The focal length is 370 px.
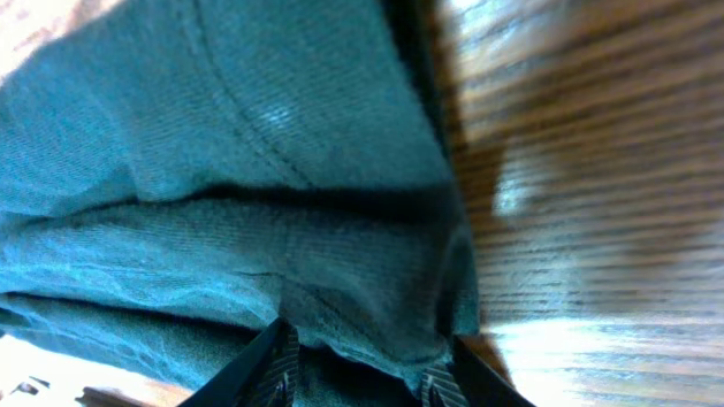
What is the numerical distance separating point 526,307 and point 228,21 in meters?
0.075

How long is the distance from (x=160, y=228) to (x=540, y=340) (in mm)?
92

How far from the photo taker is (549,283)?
2.77 inches

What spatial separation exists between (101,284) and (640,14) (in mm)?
173

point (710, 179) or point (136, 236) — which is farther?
point (136, 236)

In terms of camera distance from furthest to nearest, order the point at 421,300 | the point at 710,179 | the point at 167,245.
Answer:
1. the point at 167,245
2. the point at 421,300
3. the point at 710,179

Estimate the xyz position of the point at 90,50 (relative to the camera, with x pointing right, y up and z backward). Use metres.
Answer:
(-0.047, 0.027, -0.064)

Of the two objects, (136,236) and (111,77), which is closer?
(111,77)

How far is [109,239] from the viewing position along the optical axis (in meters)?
0.103

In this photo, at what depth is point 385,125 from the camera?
0.184 feet

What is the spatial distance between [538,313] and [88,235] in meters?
0.121

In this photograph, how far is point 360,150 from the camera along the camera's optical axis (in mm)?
60

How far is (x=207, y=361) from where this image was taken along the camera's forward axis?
13.7 cm

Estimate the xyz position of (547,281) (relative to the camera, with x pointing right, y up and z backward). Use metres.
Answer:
(0.035, -0.015, -0.070)

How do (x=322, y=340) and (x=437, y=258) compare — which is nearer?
(x=437, y=258)

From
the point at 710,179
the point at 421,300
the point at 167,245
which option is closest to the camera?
the point at 710,179

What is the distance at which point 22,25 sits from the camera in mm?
74

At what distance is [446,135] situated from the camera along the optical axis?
0.188ft

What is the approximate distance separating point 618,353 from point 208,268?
0.092 metres

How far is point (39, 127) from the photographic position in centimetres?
8.2

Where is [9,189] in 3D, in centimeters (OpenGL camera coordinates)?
(-10.5, 0.4, -10.9)

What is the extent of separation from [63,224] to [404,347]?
0.112 metres

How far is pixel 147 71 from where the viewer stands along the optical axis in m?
0.061
